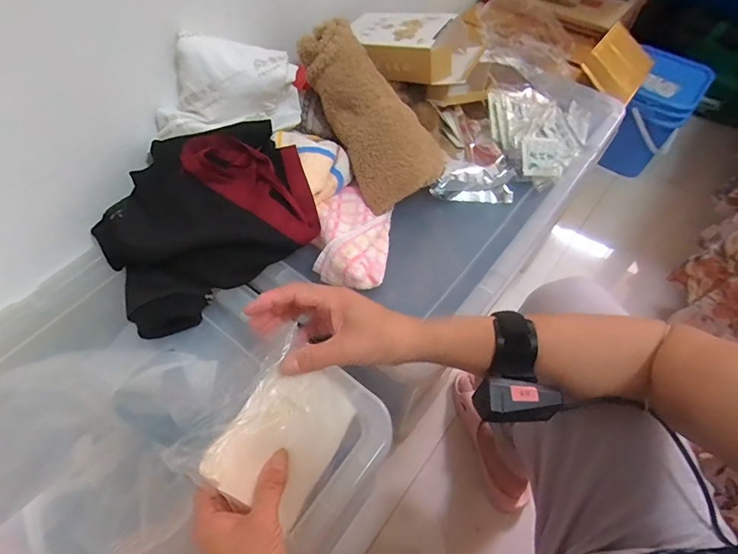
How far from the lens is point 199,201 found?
0.536 m

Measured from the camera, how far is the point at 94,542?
0.419 metres

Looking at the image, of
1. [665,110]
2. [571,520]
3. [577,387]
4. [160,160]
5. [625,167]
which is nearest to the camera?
[577,387]

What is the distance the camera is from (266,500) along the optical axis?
325 millimetres

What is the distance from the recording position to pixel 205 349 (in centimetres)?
52.2

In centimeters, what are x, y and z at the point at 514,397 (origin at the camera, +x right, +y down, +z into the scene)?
(12.0, 9.9, 35.0)

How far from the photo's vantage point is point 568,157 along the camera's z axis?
68.9 cm

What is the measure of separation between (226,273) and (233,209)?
84 millimetres

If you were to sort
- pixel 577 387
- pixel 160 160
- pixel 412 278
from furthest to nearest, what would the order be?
pixel 412 278 > pixel 160 160 > pixel 577 387

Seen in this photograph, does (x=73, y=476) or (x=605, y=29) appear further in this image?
(x=605, y=29)

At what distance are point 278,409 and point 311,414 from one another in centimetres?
3.2

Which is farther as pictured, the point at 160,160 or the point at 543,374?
the point at 160,160

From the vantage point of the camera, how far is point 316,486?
39.9 centimetres

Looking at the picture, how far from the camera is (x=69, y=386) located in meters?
0.518

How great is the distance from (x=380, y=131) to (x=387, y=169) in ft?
0.171

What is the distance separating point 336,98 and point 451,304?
1.549ft

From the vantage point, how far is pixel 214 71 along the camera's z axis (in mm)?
540

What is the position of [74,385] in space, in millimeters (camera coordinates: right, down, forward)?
(-360, 132, 519)

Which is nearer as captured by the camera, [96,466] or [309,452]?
[309,452]

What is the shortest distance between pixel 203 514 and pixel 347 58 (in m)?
0.546

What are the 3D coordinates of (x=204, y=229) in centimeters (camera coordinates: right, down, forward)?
(-21.2, -6.1, 54.5)

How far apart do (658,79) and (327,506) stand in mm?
1246

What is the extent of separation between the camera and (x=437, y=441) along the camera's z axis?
31.72 inches
